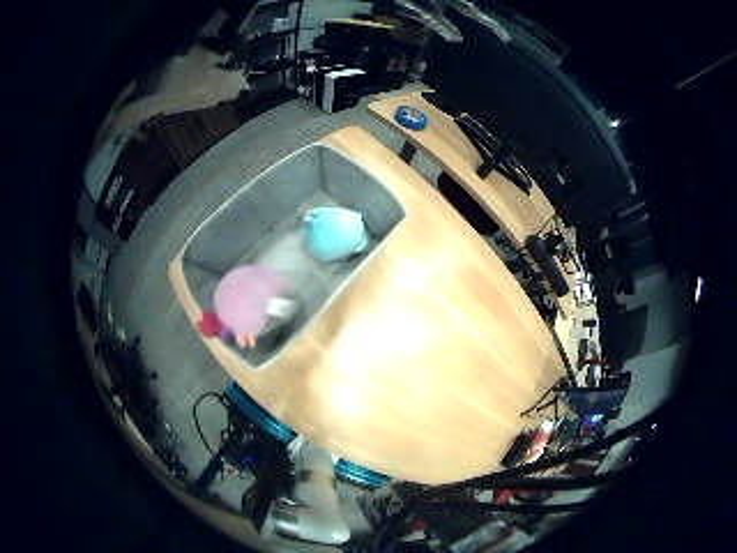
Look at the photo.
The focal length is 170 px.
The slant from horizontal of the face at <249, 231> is 87 degrees.
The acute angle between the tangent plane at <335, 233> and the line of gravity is 71 degrees.
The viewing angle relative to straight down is 13 degrees.
